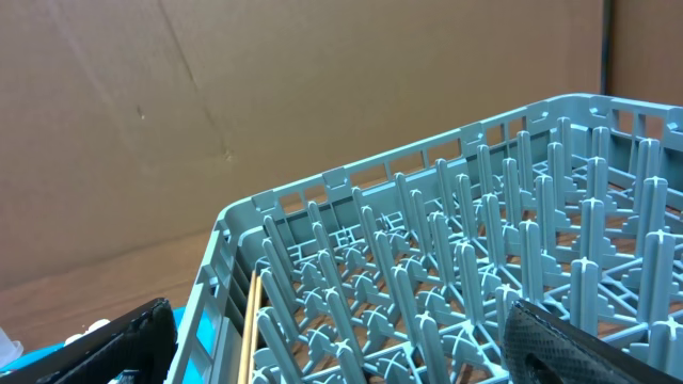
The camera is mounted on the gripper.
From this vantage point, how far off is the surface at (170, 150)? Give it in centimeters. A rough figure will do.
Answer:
58
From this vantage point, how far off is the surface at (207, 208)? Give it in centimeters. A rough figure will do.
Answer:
63
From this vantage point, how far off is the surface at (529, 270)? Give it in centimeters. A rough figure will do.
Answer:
28
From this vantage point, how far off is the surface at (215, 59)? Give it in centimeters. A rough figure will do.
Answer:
53
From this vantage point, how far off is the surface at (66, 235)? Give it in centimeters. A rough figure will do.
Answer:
63
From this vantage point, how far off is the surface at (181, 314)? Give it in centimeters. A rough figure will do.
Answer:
41
